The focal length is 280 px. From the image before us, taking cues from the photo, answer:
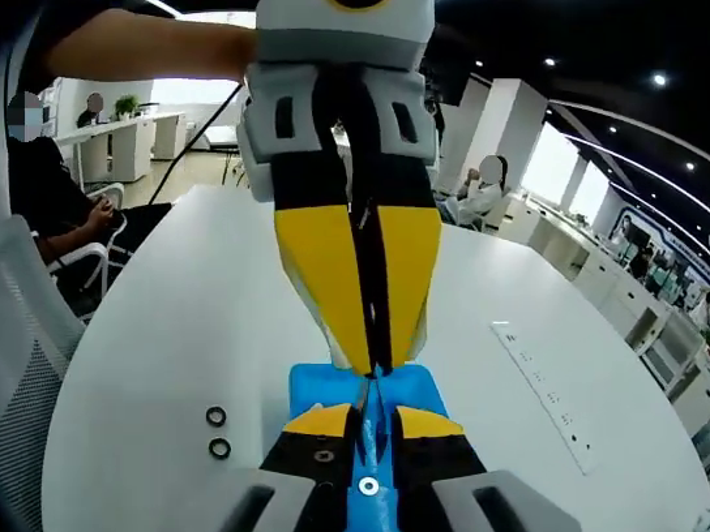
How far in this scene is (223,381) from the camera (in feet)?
0.716

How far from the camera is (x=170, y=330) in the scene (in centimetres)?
24.3

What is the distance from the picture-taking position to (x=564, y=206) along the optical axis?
446.0cm

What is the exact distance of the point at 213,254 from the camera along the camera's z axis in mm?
377

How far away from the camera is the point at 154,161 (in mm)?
2976

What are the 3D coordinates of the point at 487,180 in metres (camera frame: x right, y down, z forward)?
(1.059, -0.713, 1.985)

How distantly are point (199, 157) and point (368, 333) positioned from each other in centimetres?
446.2

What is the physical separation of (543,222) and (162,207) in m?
3.163

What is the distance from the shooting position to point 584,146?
3.821 meters

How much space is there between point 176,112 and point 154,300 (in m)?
4.320

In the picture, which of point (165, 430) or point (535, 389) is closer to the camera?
point (165, 430)

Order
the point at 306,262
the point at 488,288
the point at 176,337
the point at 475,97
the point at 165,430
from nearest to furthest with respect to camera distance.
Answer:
the point at 306,262, the point at 165,430, the point at 176,337, the point at 488,288, the point at 475,97

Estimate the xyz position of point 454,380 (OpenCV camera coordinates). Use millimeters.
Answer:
(117, 134, 290)

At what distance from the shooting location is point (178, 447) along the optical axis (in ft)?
0.488

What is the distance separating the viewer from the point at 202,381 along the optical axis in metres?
0.210

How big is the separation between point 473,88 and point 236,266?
4.698 metres

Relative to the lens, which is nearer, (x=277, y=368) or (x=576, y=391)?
(x=277, y=368)

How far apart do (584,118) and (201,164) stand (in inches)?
229.17

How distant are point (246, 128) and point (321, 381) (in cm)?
18.7

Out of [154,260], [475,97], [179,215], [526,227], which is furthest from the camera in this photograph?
[475,97]

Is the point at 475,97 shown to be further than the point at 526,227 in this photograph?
Yes

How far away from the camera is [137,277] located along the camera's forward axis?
0.288 m

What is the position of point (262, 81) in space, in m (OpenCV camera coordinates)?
(-0.040, -0.078, 0.093)
